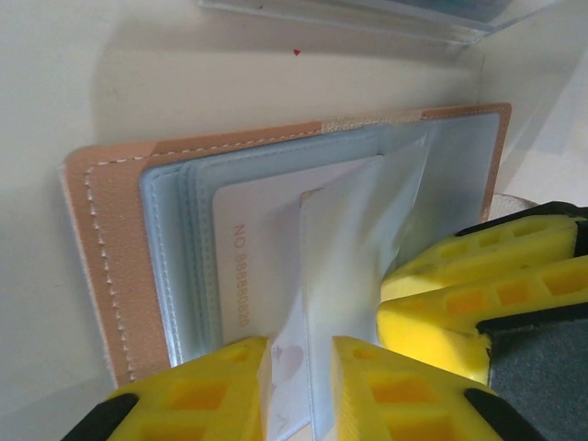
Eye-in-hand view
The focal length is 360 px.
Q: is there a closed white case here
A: No.
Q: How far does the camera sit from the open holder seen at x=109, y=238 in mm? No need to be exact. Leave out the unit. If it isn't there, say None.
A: 69
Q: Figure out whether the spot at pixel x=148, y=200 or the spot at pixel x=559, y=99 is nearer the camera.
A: spot at pixel x=148, y=200
